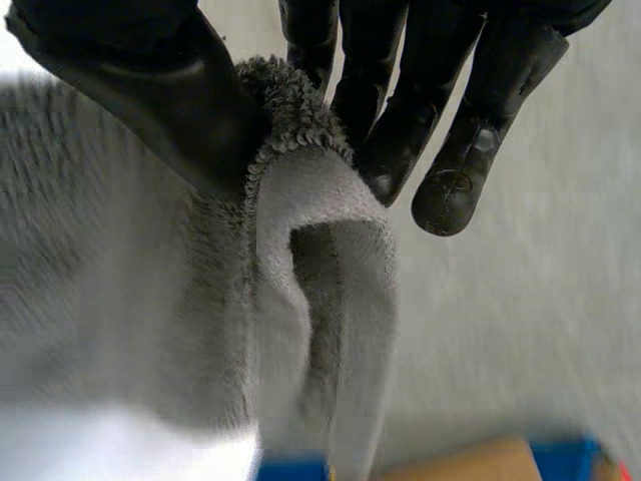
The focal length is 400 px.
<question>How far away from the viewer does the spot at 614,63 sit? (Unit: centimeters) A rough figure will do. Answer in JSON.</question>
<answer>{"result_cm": 41}</answer>
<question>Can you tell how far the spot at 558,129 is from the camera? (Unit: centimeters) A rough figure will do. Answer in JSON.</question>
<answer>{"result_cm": 43}</answer>
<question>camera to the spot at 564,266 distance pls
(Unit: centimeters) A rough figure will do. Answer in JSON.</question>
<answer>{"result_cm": 46}</answer>
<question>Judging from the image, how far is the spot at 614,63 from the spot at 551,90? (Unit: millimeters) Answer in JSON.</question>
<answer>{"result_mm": 64}</answer>
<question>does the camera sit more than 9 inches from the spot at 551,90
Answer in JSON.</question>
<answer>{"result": true}</answer>
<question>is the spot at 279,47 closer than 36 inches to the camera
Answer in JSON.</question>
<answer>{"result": true}</answer>
